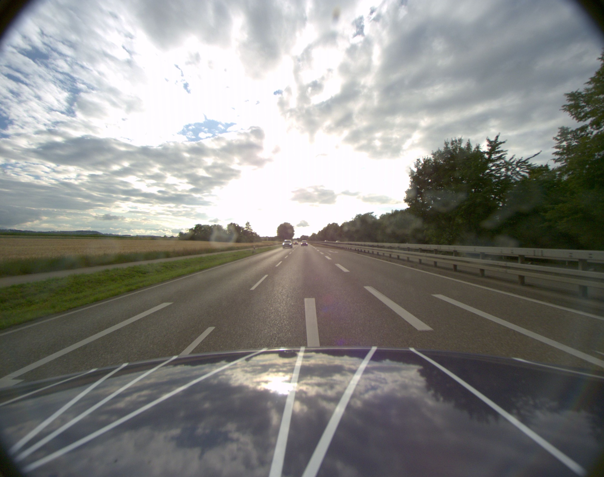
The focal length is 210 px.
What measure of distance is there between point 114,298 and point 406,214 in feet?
227

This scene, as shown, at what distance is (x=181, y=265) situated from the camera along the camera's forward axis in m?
17.0

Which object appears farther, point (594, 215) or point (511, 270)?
point (594, 215)

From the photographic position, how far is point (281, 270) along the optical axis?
11.4 metres

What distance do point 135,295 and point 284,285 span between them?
4.90 meters

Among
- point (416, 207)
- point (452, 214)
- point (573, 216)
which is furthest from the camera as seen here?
point (416, 207)

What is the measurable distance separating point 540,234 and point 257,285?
100 feet

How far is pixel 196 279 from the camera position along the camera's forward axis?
9535 mm

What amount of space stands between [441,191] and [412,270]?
729 inches

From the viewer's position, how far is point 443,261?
29.0 feet

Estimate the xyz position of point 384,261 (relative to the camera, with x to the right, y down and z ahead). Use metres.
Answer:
(5.53, 1.43, 14.47)

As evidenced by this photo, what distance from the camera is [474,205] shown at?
1957cm

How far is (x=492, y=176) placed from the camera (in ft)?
68.4

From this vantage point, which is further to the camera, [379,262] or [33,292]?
[379,262]

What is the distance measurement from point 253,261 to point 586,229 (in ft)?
78.0

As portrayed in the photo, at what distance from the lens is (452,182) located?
23518 mm

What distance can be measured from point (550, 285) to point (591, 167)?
13.3 m

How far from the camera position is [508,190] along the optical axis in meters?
19.1

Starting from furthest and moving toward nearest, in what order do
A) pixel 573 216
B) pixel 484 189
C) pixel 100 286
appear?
1. pixel 484 189
2. pixel 573 216
3. pixel 100 286

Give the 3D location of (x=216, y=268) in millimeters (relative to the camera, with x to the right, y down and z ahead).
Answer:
(-5442, 1725, 13241)

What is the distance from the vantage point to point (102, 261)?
49.2 ft

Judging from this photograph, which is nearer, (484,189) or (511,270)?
(511,270)

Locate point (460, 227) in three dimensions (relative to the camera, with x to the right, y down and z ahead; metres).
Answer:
(19.47, -1.64, 26.21)
